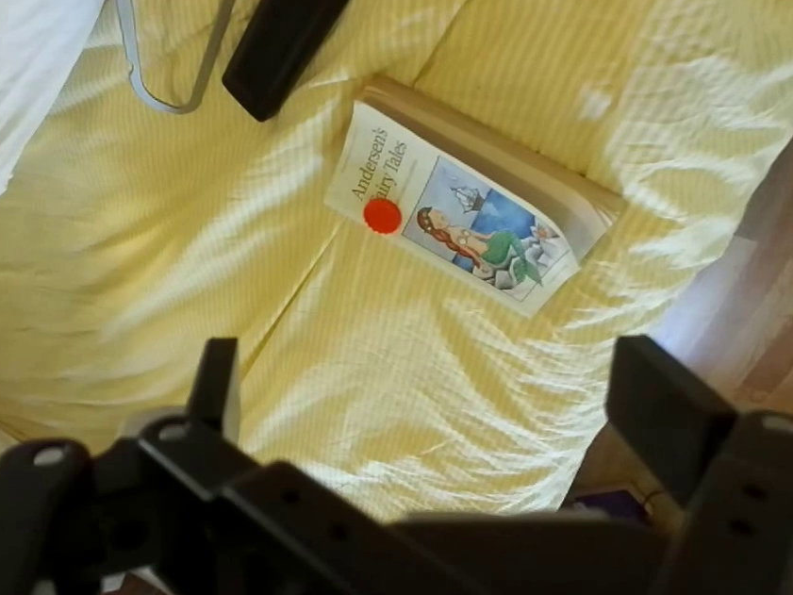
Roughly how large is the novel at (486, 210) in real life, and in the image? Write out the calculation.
Physical span ≈ 19.4 cm
Endpoints: (347, 137), (580, 260)
Span in pixels = √((580 − 347)² + (260 − 137)²) = 263 px
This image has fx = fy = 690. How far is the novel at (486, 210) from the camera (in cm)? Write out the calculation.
Distance from the camera = focal length × physical span / span in pixels = 690 × 19.4 / 263 = 50.9 cm
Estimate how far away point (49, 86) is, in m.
0.616
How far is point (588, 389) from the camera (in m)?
0.605
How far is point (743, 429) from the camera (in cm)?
11.5
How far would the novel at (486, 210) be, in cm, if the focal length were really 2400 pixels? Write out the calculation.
Distance from the camera = focal length × physical span / span in pixels = 2400 × 19.4 / 263 = 177.0 cm
